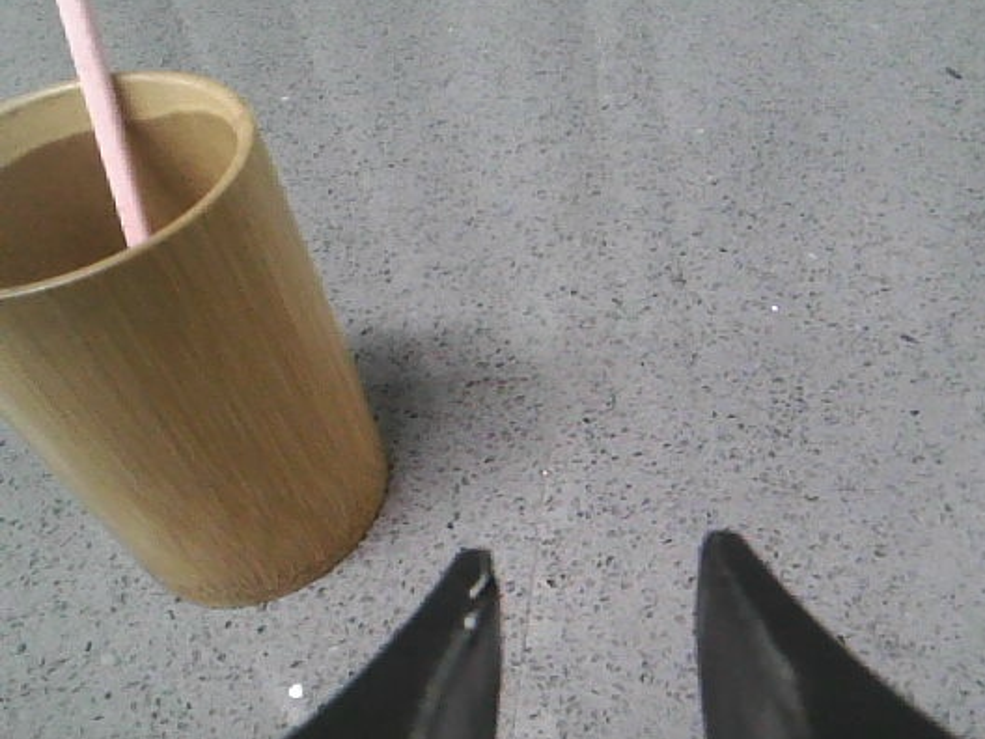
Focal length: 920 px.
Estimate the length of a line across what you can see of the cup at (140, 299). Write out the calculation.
Physical size: about 14.6 cm
Endpoints: (55, 89), (261, 599)
Size in the image = sqrt((261 - 55)^2 + (599 - 89)^2) = 550 px
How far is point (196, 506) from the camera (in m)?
0.23
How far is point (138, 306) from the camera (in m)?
0.19
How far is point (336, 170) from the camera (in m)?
0.41
